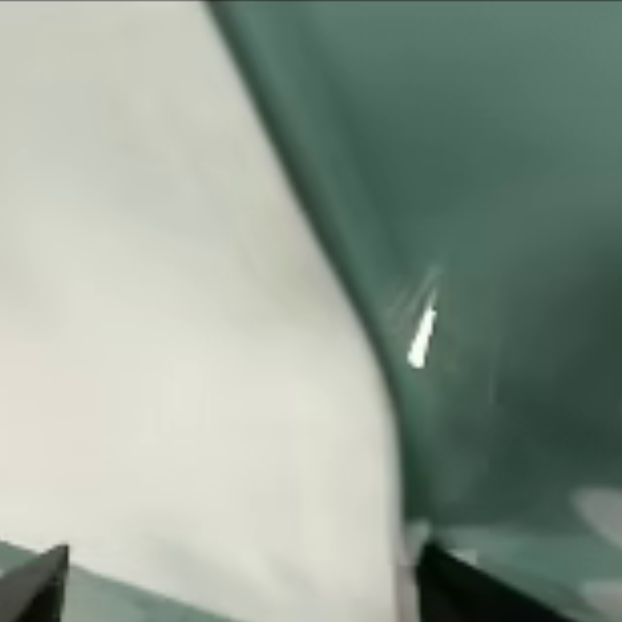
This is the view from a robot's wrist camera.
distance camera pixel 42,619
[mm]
166 mm

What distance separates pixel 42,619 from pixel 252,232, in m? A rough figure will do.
0.08 m

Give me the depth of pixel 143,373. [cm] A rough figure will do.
21 cm

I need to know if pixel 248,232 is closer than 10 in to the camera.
yes

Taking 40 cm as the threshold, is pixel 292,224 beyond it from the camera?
no

